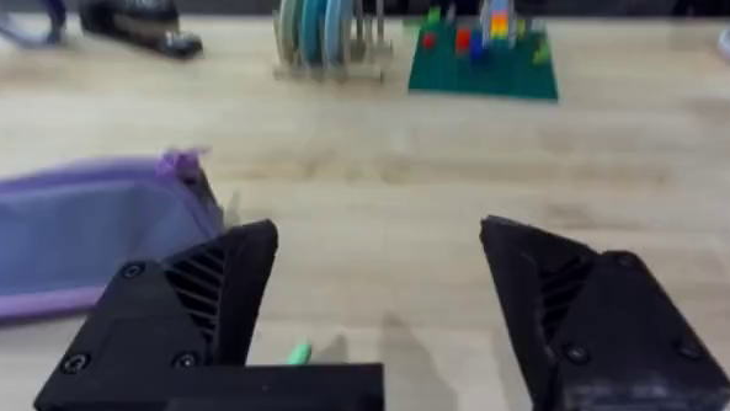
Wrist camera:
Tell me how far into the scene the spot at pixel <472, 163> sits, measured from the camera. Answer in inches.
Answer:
The spot at pixel <472, 163> sits about 16.2 in away.
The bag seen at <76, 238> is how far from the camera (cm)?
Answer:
It's roughly 28.9 cm from the lens.
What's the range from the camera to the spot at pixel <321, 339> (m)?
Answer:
Around 0.306 m.
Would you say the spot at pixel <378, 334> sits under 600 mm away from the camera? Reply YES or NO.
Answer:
YES.
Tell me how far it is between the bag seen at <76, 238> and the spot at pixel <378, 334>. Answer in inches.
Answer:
About 8.0 in apart.
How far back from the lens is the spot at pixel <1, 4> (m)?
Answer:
0.601 m or so.
